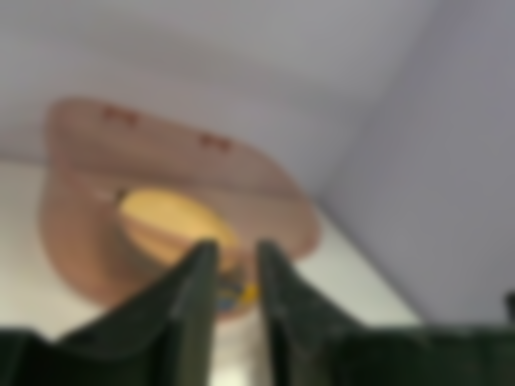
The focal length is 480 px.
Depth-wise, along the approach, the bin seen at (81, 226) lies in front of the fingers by 235 mm.
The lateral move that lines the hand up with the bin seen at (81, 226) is 191 mm left.
